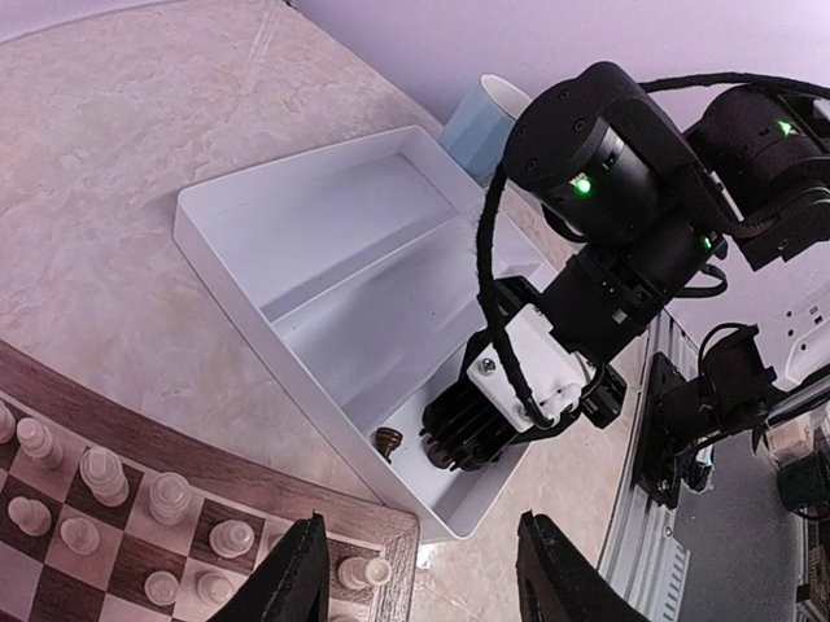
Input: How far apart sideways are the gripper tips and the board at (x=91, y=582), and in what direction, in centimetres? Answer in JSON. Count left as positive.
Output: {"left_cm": 13.8}
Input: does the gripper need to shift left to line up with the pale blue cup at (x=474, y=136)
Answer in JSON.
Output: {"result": false}
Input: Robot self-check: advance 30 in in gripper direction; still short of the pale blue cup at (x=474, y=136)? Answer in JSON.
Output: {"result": false}
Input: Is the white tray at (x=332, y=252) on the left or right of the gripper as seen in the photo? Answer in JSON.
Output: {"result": "left"}
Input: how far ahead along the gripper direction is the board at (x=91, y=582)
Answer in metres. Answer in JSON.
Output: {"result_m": 0.009}
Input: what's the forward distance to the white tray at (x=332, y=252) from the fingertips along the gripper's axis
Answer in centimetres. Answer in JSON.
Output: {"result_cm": 25.9}
